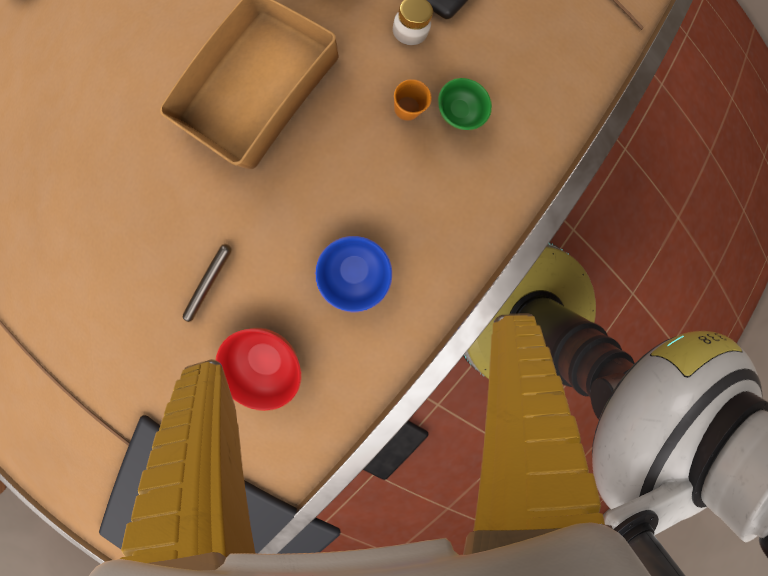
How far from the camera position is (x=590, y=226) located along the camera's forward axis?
4.146ft

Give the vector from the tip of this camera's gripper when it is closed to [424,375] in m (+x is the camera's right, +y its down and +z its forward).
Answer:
(0.063, 0.076, 0.305)

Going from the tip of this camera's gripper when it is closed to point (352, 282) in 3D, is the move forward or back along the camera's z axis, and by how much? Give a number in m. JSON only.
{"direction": "forward", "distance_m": 0.287}

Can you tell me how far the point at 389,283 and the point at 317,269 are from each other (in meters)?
0.082

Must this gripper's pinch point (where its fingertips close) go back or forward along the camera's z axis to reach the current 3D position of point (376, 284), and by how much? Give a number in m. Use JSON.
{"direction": "forward", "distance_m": 0.281}

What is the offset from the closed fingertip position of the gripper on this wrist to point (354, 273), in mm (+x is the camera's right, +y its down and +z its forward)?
(-24, -53, 284)

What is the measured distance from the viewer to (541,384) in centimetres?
9.6

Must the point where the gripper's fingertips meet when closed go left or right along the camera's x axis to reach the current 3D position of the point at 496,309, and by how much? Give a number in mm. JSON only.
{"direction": "right", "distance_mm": 152}

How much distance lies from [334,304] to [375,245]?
0.081 meters

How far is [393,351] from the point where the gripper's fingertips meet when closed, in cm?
32.1

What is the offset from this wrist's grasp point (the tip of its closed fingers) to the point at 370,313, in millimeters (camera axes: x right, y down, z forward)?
(-5, -4, 304)

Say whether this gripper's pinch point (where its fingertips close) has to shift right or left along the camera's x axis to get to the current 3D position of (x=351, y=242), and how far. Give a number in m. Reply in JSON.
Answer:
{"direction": "left", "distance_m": 0.026}

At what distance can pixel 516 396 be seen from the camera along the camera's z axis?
0.094 m

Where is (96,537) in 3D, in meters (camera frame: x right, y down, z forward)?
(-0.673, 0.584, 0.555)

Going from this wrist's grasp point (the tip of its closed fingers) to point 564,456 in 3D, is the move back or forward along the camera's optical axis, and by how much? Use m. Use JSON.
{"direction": "back", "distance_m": 0.098}

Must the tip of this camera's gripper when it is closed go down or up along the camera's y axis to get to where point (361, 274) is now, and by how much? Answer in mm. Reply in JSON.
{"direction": "up", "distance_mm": 52}

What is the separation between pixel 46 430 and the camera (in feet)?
1.599

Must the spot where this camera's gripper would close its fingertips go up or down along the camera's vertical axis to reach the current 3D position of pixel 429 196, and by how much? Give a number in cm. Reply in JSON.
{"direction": "up", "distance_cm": 14.6}

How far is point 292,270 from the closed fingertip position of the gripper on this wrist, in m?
0.309

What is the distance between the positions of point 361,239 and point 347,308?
0.080 metres
